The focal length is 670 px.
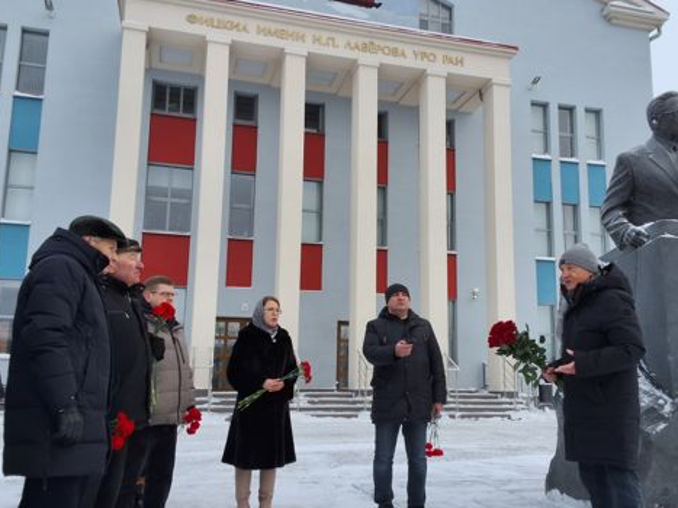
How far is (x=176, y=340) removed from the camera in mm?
5216

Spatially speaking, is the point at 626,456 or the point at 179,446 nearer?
the point at 626,456

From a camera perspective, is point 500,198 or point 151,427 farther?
point 500,198

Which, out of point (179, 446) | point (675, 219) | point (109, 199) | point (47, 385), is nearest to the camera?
point (47, 385)

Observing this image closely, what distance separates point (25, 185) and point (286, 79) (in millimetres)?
8008

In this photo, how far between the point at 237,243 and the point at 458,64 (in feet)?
29.1

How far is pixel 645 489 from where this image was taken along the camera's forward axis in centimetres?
466

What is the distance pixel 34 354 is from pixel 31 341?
2.4 inches

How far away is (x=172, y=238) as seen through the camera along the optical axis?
66.0 ft

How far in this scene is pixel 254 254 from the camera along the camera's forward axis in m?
20.7

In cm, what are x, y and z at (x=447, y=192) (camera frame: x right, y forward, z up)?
(373, 2295, 211)

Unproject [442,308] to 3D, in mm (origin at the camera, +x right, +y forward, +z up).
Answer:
(3057, 19803, -1614)

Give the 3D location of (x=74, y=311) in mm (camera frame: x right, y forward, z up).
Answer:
(-1249, 3250, -273)

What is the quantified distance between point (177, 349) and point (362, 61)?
54.5 feet

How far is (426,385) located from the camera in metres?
5.20

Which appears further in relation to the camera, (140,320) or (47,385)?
(140,320)

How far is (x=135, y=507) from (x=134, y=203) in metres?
13.8

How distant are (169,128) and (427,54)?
8.27m

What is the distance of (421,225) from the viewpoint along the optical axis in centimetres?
2054

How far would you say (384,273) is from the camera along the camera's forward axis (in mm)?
21635

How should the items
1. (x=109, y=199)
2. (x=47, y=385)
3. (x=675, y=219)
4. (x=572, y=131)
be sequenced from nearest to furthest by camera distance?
(x=47, y=385) → (x=675, y=219) → (x=109, y=199) → (x=572, y=131)

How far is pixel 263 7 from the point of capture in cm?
1960

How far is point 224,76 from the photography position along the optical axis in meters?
19.2
